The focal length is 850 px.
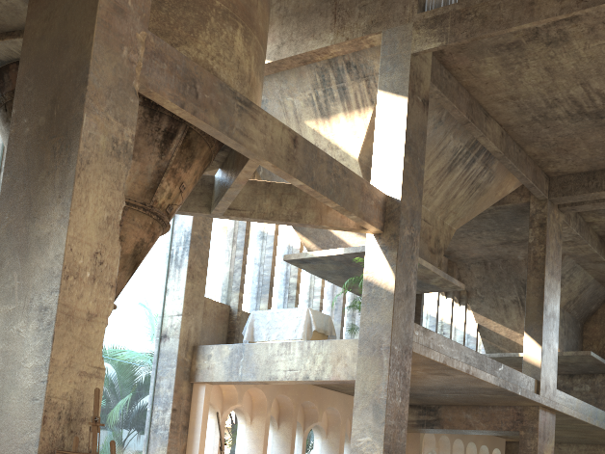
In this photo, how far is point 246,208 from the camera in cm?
1393

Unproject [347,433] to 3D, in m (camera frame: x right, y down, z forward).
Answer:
(1.10, 5.05, 20.39)

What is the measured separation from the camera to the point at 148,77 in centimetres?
991

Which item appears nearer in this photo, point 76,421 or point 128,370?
point 76,421

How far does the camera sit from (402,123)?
1444cm

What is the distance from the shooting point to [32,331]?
24.4 feet

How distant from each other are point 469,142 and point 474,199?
71.0 inches

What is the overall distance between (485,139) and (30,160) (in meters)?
11.5

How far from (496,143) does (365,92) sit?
3505 mm

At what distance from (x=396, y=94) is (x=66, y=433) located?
30.2 feet

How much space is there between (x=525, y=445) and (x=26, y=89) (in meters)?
14.3

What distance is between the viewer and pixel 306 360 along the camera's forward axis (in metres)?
14.6

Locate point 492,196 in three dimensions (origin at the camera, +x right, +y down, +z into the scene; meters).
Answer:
(4.47, -0.70, 20.20)

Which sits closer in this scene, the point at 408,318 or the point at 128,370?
the point at 408,318

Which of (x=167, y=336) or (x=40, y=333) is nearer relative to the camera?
(x=40, y=333)

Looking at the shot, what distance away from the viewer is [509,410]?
1929cm

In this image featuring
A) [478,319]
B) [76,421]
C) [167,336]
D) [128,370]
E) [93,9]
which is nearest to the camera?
[76,421]

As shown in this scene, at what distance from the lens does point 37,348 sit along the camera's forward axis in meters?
7.34

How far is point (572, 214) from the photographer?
22.3 meters

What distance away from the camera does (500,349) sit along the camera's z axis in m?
27.1

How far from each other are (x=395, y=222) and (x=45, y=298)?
7494 millimetres

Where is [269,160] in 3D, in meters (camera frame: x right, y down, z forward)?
(-0.44, -0.87, 11.61)

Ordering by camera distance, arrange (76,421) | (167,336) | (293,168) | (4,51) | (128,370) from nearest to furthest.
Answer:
1. (76,421)
2. (4,51)
3. (293,168)
4. (167,336)
5. (128,370)
